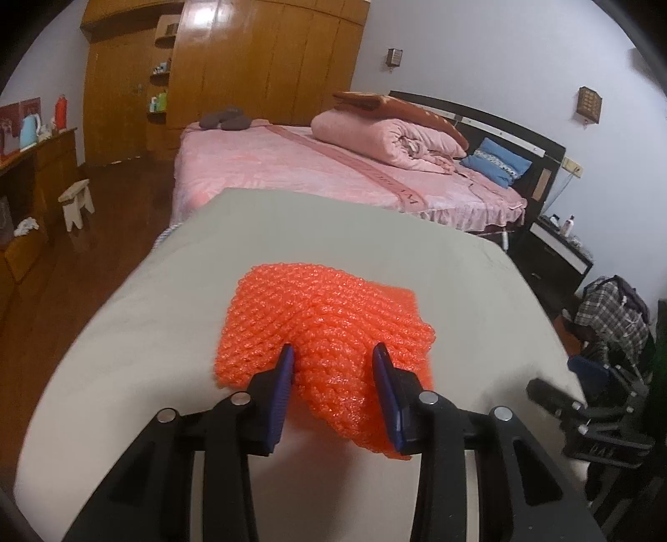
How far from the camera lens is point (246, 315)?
0.151 meters

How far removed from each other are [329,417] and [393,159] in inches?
43.61

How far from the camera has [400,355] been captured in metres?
0.139

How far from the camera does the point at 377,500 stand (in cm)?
11.1

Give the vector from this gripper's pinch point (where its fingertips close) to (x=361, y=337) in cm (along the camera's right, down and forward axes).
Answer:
(1.5, -0.6, 0.5)

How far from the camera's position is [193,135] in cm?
114.8

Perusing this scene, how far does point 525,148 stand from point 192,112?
10.460 feet

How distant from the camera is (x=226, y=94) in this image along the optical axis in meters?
2.078

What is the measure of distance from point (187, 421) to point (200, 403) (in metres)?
0.089

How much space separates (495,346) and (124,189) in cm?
263.0

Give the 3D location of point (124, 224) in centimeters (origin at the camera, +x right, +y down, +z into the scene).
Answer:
(-136.7, -39.2, 121.6)

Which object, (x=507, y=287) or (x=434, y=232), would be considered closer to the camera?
(x=507, y=287)

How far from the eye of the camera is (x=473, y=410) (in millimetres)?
169

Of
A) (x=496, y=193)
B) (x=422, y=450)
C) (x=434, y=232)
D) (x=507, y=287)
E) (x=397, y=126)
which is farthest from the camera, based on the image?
(x=496, y=193)

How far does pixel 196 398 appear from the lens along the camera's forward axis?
0.141 m

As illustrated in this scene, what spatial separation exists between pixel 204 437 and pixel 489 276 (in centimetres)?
40.5

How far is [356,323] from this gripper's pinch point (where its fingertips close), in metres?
0.022

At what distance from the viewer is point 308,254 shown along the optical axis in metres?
0.290

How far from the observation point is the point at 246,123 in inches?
53.54

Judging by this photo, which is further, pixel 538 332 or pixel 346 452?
pixel 538 332

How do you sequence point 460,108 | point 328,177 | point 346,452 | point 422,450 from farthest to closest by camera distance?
point 460,108 → point 328,177 → point 346,452 → point 422,450

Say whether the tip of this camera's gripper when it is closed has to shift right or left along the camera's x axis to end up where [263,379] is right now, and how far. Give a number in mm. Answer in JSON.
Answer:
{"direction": "left", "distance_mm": 27}

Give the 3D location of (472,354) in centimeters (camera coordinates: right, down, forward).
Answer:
(13.6, 6.9, 21.7)

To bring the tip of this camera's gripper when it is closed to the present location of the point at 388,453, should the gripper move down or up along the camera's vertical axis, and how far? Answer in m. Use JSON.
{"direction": "down", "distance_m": 0.044}

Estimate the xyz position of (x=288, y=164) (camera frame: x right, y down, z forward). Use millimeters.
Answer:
(-148, -391, 766)

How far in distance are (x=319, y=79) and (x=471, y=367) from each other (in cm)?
350.3
